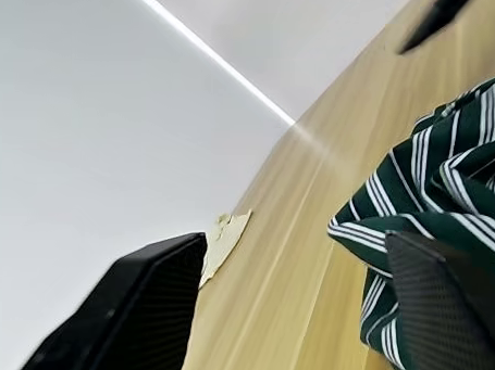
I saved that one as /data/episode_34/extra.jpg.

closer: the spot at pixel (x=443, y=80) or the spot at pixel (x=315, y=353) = The spot at pixel (x=315, y=353)
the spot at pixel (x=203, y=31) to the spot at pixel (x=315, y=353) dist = 96cm
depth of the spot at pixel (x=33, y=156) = 72cm
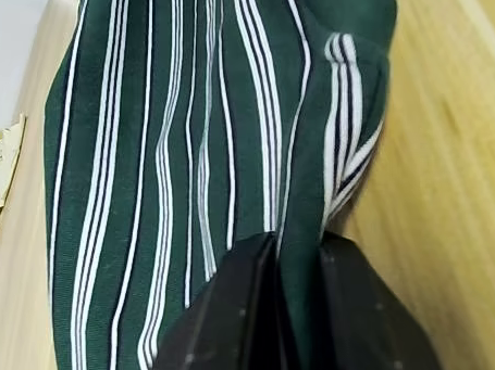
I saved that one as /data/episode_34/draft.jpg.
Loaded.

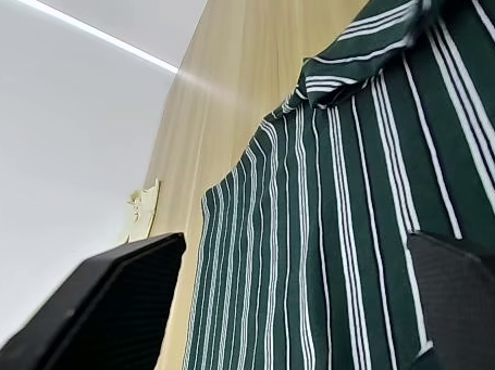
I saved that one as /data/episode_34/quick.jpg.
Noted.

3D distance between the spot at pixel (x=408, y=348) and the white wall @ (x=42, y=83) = 94cm
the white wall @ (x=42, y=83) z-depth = 83cm
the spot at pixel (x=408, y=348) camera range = 12cm
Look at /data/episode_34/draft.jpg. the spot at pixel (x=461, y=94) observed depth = 8cm
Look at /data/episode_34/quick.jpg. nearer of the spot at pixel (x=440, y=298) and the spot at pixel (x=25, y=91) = The spot at pixel (x=440, y=298)
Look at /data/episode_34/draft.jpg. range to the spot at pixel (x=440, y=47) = 9cm
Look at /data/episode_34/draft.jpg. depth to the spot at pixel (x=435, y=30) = 9cm
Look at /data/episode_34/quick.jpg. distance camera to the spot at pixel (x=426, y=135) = 14cm
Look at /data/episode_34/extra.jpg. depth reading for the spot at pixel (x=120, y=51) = 89cm
